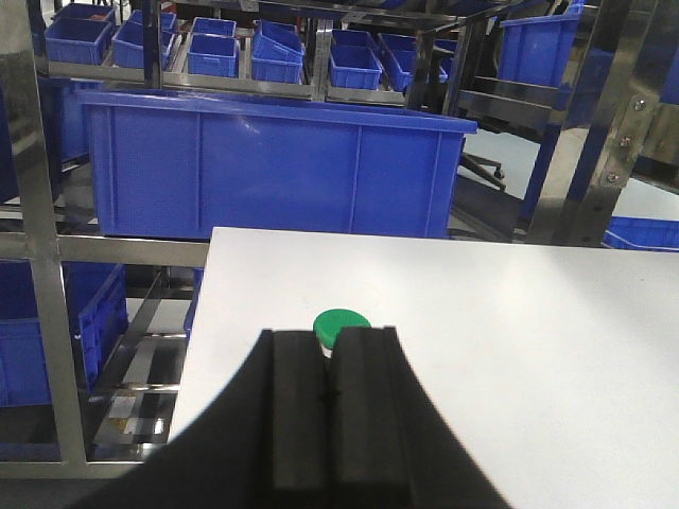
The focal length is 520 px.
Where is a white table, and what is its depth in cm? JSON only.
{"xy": [509, 339], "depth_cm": 45.2}
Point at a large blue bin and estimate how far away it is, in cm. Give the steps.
Position in the image: (277, 171)
Edge pixels: (91, 160), (455, 182)
Size in pixels = sqrt((455 - 91)^2 + (182 - 160)^2) = 365 px
Real size ≈ 43.8 cm
Depth = focal length * real size / size in pixels = 520 * 43.8 / 365 = 62.4 cm
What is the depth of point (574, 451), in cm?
34.8
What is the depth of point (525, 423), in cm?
36.5
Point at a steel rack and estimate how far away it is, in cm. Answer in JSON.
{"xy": [37, 244], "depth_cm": 64.0}
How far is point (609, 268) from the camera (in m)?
0.594
